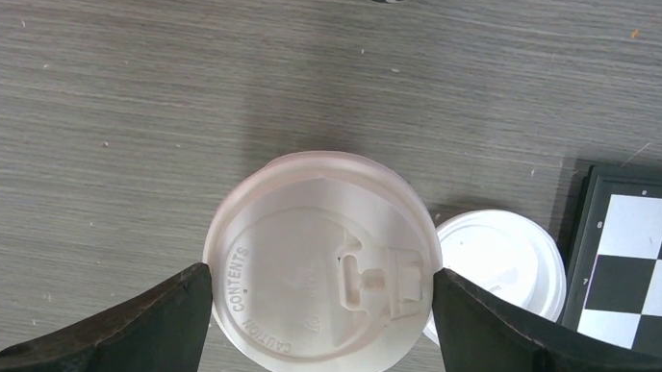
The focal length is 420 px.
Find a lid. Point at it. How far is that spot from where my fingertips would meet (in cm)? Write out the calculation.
Where the fingertips would meet: pixel (320, 277), depth ≈ 14.9 cm
Lid: pixel (323, 255), depth ≈ 14.5 cm
Forward = object depth − fingertip depth = 14.5 − 14.9 = -0.4 cm
Right of the fingertips ≈ 0.1 cm
Down from the fingertips ≈ -0.8 cm
Total distance = √(forward² + right² + down²) = √((-0.4)² + 0.1² + (-0.8)²) = 0.9 cm
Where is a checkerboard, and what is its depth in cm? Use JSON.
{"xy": [658, 284], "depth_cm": 24.7}
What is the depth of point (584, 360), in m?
0.066
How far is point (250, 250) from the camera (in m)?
0.146
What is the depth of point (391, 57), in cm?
23.9
